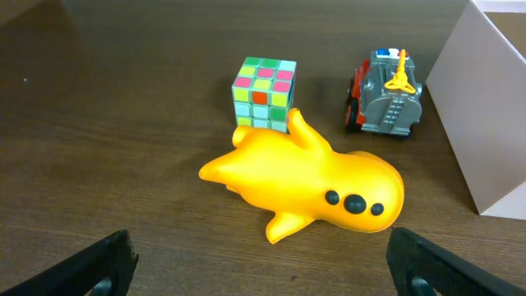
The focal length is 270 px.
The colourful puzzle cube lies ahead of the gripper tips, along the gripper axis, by 17.9 cm.
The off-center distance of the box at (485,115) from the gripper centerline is 18.8 cm right.
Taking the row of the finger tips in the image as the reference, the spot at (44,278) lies below it.
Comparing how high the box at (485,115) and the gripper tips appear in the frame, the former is higher.
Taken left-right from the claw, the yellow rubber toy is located 2.9 cm right.
